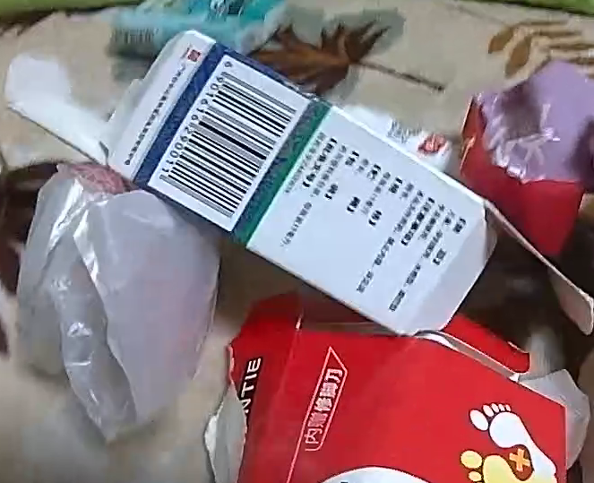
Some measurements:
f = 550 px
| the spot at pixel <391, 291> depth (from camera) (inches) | 4.5 |
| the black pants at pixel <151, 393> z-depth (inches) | can't see any black pants |
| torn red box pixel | <399, 481> |
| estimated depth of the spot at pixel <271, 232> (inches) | 4.5 |
